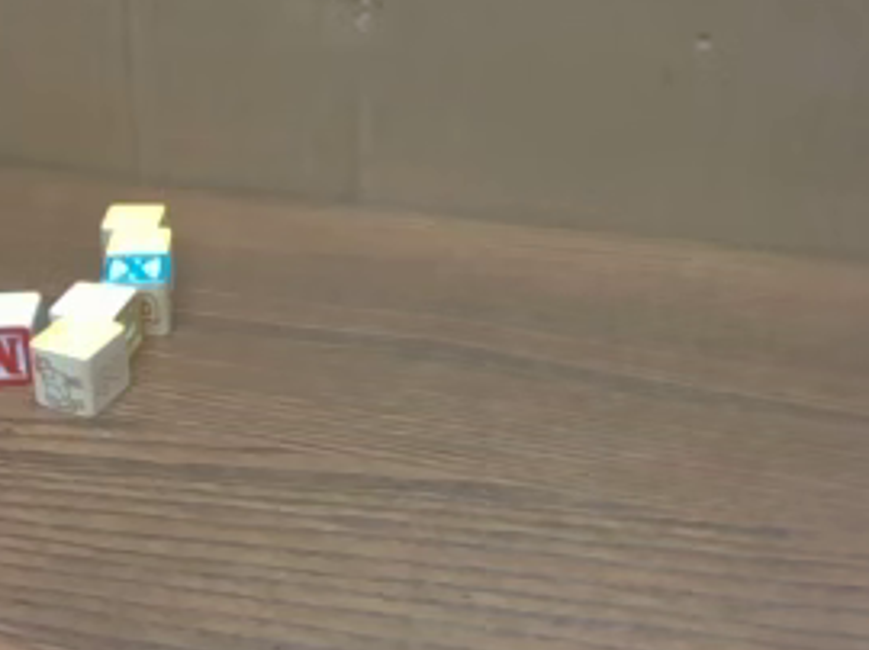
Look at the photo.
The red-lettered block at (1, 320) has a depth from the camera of 17.9 in.
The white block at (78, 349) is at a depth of 17.1 in.
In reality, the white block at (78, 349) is 1.5 in wide.
